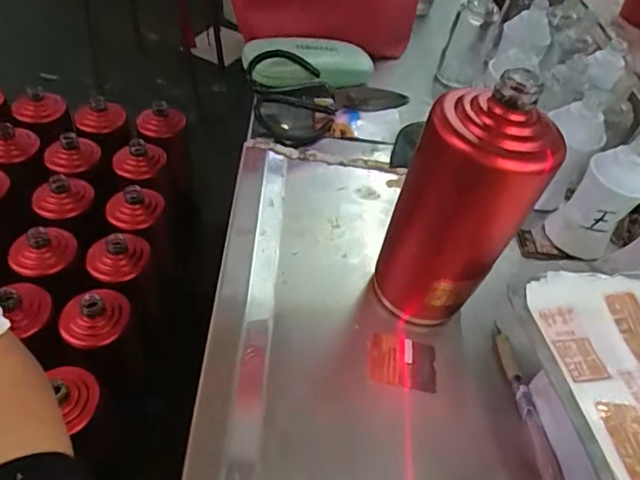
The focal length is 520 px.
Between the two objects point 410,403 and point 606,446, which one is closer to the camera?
point 606,446

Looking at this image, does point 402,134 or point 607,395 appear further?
point 402,134

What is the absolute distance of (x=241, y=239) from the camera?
0.423 metres

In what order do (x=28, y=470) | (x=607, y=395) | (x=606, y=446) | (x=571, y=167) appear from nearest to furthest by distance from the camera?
(x=28, y=470) < (x=606, y=446) < (x=607, y=395) < (x=571, y=167)

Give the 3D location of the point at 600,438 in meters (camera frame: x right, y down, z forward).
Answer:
(0.164, 0.117, 0.303)

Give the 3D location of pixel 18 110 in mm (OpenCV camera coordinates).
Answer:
(-466, -200, 798)

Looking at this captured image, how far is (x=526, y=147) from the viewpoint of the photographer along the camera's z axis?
0.295 metres

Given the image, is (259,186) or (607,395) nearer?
(607,395)

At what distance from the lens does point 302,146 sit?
534 mm

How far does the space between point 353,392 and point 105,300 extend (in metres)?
0.378

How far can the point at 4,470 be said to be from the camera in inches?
10.06

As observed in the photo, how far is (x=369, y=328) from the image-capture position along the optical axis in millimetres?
400

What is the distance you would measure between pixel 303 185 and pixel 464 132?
209mm

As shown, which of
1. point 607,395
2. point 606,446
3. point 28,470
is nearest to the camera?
point 28,470

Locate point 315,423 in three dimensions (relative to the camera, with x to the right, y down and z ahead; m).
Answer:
(-0.003, 0.121, 0.341)

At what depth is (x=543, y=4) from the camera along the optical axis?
59.0cm

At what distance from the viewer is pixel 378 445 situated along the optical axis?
13.14 inches

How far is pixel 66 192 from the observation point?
2.317ft

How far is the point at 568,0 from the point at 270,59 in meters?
0.388

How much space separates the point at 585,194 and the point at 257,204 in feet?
0.976

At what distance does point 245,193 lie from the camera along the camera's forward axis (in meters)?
0.459

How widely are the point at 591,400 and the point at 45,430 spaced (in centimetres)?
32.8
